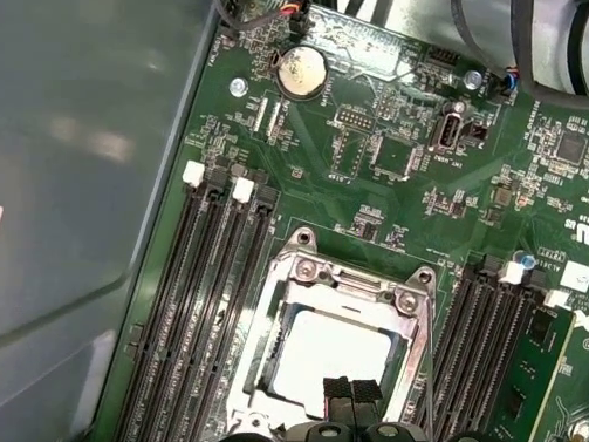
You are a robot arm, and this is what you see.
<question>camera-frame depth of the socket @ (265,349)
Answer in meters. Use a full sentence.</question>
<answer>The camera sees the socket @ (265,349) at a depth of 0.199 meters.</answer>
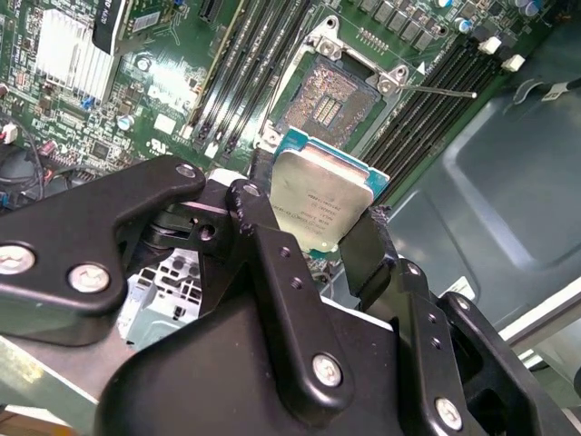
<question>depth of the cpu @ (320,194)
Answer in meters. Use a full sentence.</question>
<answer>The camera sees the cpu @ (320,194) at a depth of 0.141 meters.</answer>
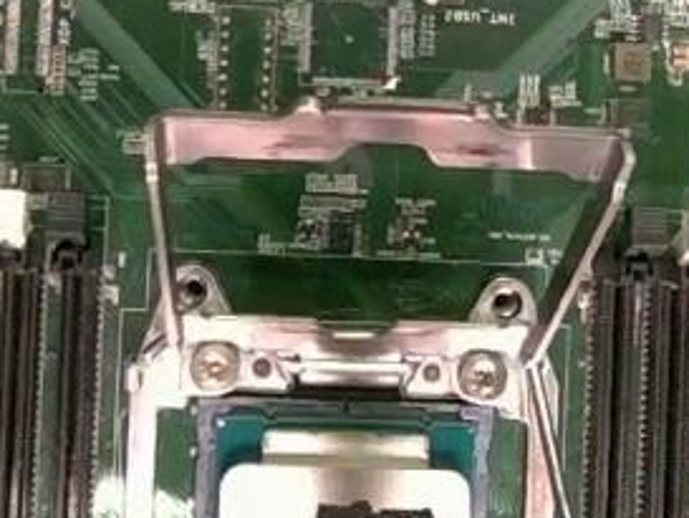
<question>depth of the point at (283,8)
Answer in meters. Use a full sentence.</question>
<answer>The camera sees the point at (283,8) at a depth of 0.175 meters.</answer>
